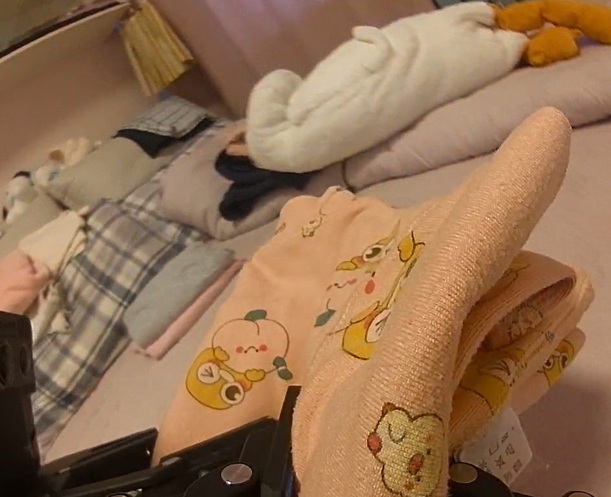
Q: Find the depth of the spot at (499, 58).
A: 0.505 metres
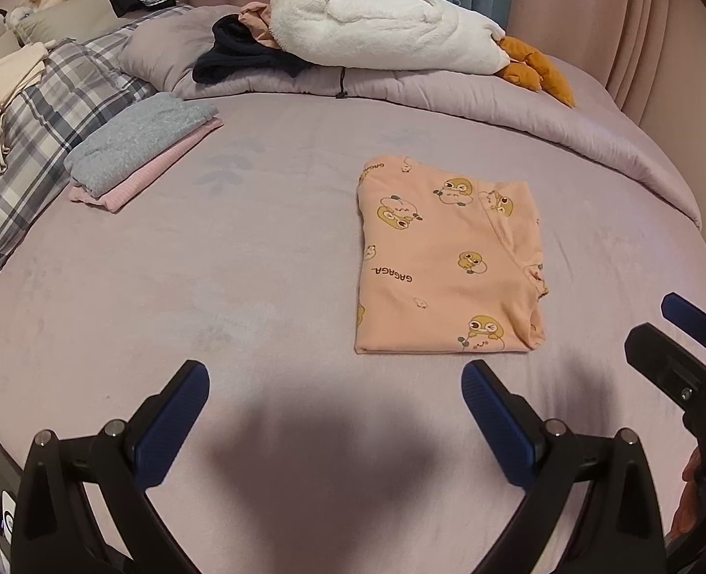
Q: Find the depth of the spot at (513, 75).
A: 0.490 metres
